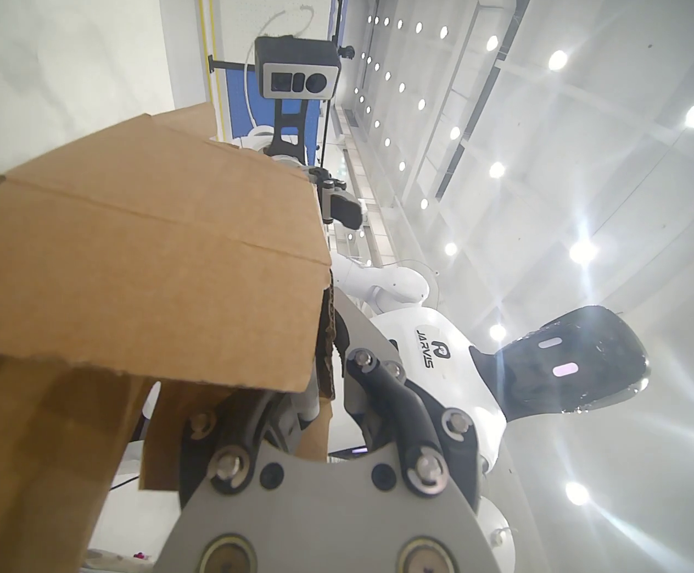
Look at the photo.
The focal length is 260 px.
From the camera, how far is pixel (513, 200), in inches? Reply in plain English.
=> The distance between the lens and pixel (513, 200) is 146.3in.
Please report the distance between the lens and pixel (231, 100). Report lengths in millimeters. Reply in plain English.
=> Along the camera's viewing axis, pixel (231, 100) is 2556mm out.
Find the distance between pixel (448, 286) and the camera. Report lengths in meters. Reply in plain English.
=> Pixel (448, 286) has a depth from the camera of 4.691m.
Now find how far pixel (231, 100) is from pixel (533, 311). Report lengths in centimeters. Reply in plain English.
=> A string stretched from pixel (533, 311) to pixel (231, 100) would measure 426.9cm.
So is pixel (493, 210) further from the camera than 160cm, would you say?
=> Yes.
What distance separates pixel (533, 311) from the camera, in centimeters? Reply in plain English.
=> Pixel (533, 311) sits 341.0cm from the camera.
